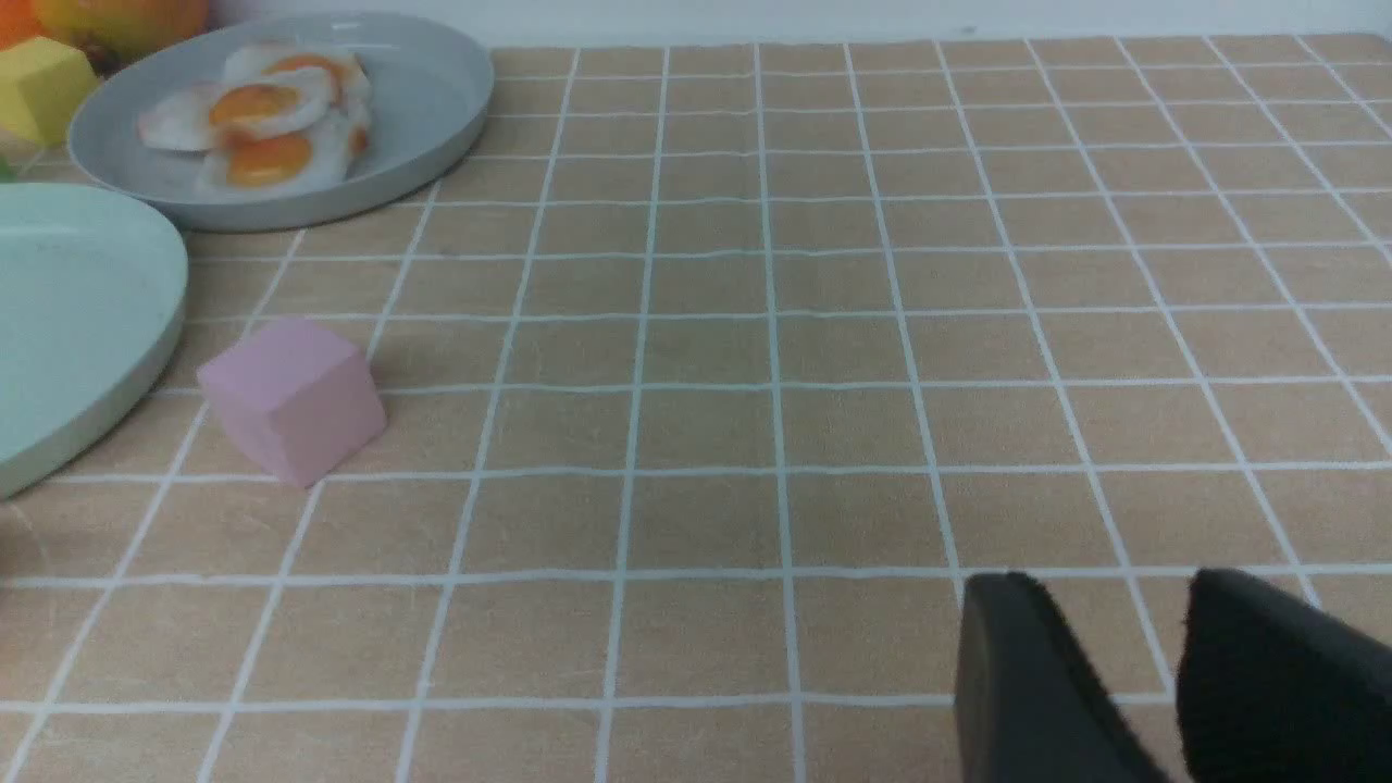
camera depth of the pink block located at <291, 396> (cm):
29.3
width across the pink block located at <291, 396> (cm):
5.2
